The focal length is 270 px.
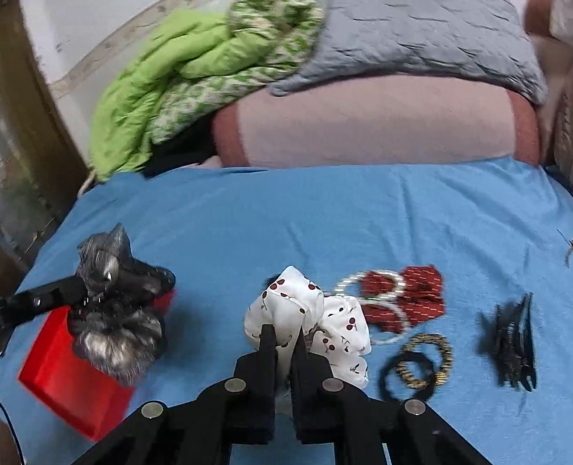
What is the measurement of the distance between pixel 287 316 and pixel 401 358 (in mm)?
162

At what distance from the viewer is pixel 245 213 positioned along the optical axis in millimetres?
454

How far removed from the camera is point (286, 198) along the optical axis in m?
0.466

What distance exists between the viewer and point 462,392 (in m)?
0.168

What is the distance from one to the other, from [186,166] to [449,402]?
0.723m

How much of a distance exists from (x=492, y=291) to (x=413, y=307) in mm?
119

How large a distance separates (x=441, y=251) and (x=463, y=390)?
176 millimetres

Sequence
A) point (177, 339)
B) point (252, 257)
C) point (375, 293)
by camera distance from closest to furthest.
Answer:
point (375, 293) → point (177, 339) → point (252, 257)

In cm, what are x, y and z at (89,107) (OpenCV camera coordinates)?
(-89.7, -61.9, 89.3)

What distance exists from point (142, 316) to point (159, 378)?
14.0 centimetres

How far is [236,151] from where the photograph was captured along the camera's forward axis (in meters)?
0.603

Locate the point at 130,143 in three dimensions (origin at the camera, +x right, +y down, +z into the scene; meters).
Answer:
(-0.444, -0.270, 0.646)

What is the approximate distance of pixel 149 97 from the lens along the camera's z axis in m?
0.607

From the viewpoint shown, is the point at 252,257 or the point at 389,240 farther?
the point at 252,257

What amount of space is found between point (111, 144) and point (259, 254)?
64.7 cm

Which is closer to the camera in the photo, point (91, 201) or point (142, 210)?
point (142, 210)

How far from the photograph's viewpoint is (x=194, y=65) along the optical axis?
1.766 feet

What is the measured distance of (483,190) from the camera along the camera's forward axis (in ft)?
1.199

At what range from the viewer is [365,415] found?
2.20 inches

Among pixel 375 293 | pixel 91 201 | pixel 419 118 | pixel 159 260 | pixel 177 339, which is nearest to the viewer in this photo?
pixel 375 293

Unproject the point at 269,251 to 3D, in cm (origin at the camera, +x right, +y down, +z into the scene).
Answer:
(-2.3, 2.6, 36.5)

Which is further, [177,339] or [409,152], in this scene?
[409,152]

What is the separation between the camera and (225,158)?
25.03 inches
